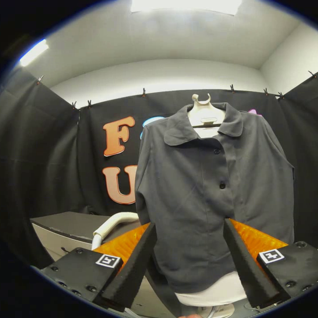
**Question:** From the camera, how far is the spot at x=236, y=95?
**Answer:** About 1108 millimetres.

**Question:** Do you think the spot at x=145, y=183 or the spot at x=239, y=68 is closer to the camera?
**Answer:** The spot at x=145, y=183.

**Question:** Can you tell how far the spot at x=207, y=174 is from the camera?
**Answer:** About 351 millimetres.

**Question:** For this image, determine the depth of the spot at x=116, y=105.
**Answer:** About 1325 millimetres.

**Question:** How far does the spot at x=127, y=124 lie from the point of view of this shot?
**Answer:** About 1238 millimetres.

